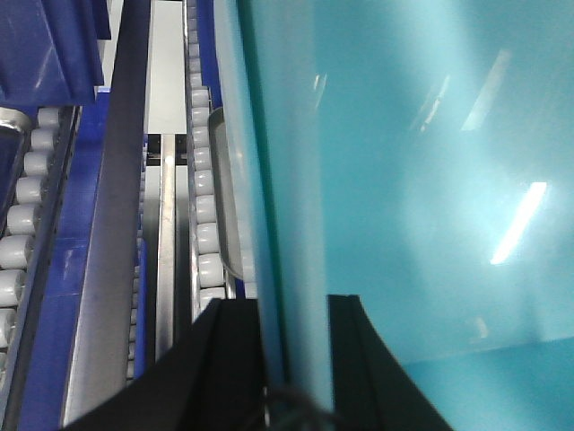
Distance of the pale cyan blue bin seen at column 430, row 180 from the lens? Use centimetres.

Maybe 22.9 centimetres.

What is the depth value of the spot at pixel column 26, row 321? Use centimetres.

About 36.7 centimetres.

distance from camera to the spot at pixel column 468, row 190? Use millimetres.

It's roughly 229 millimetres from the lens.

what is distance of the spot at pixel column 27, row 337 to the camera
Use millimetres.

358 millimetres.

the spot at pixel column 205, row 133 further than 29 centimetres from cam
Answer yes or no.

Yes

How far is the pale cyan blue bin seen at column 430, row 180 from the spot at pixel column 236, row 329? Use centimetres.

About 16.5 centimetres.

